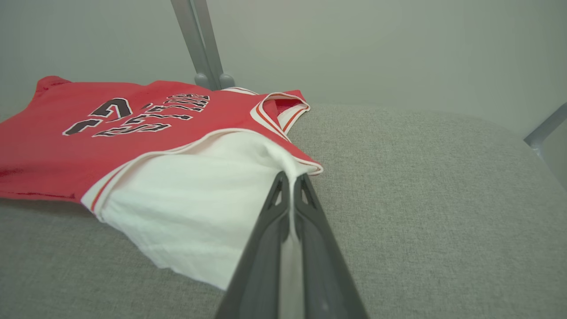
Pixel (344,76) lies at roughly 56 cm from the camera.
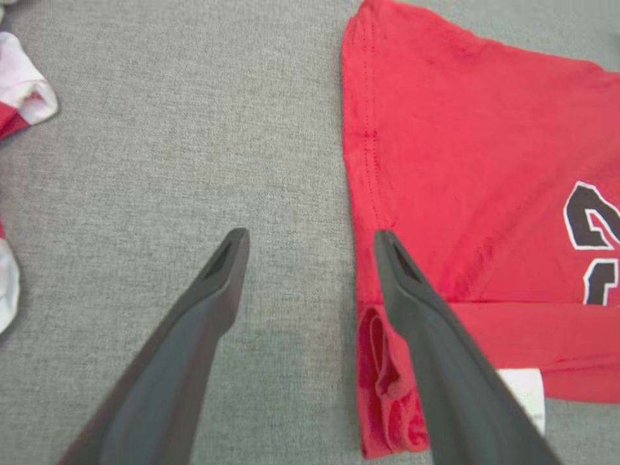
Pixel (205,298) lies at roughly 8 cm from the camera.
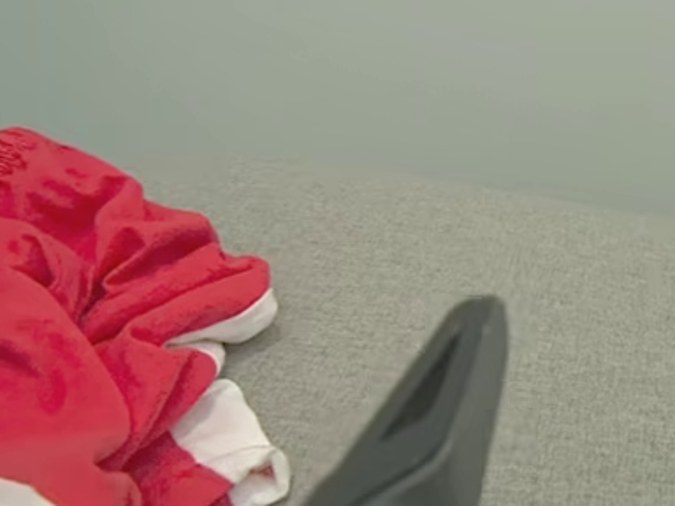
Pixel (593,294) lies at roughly 36 cm from the camera.
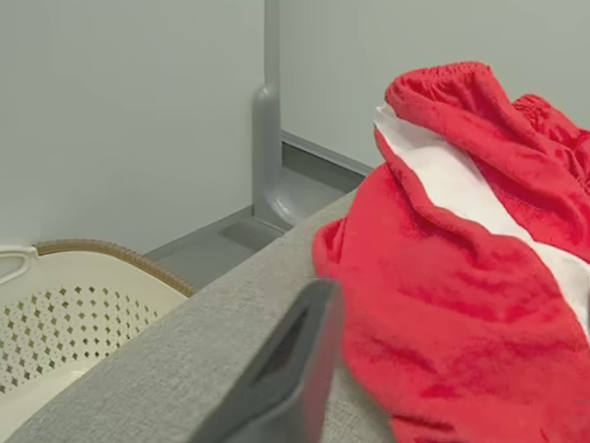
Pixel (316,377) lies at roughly 9 cm from the camera.
